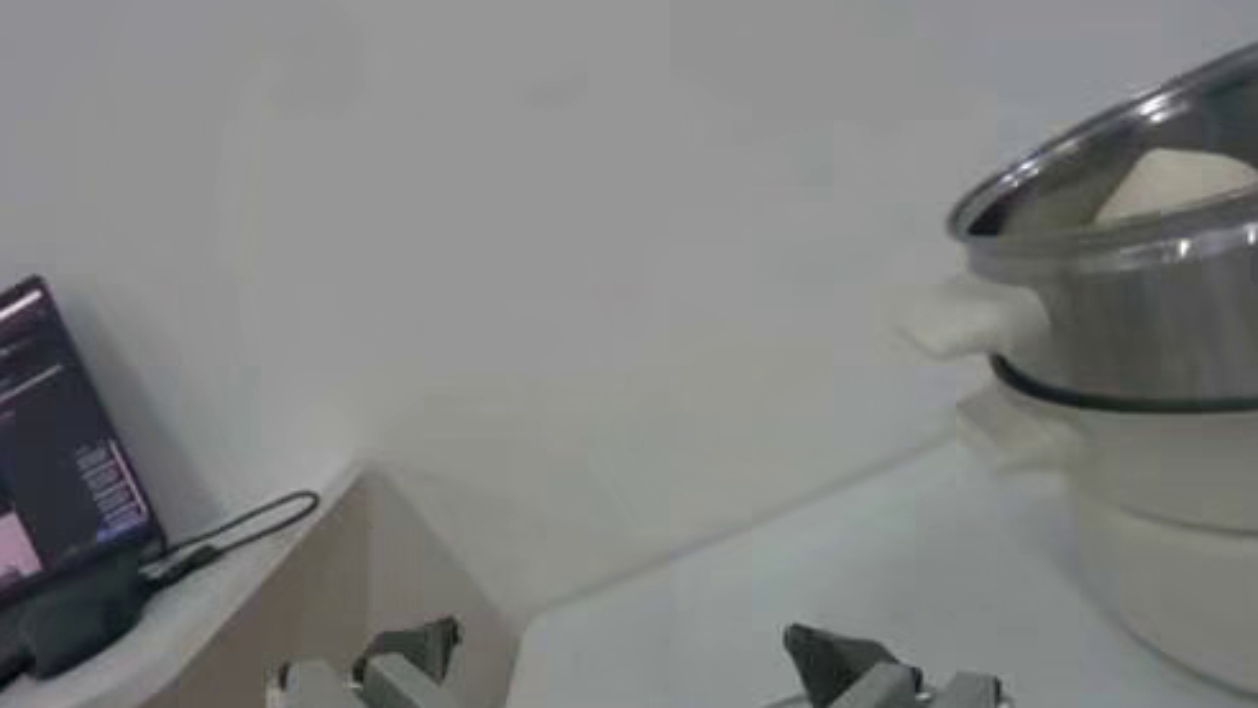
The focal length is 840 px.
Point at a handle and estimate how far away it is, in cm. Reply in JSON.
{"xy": [978, 318], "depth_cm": 35.6}
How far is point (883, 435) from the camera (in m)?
0.700
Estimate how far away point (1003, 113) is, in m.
0.626
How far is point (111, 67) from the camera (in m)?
0.685
